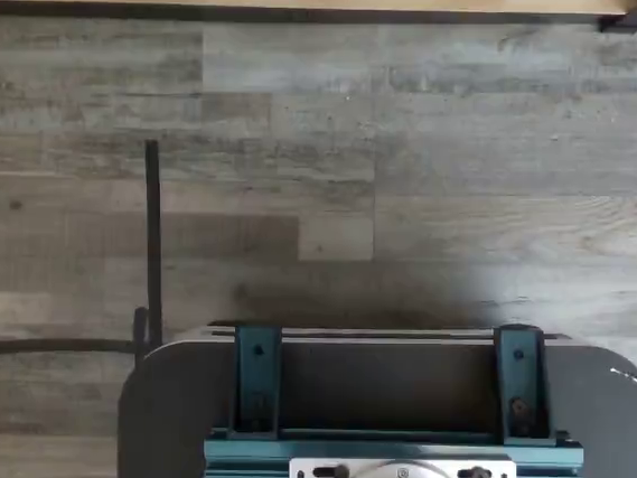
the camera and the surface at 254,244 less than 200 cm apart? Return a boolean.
true
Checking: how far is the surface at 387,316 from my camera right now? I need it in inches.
Looks like 37.6 in.
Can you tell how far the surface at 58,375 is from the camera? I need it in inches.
Somewhere near 38.4 in.
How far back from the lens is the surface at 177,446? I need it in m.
Roughly 0.641 m from the viewpoint.
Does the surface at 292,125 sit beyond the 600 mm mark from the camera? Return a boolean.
true
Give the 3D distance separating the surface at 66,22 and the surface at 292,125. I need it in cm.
That's roughly 35.0 cm.
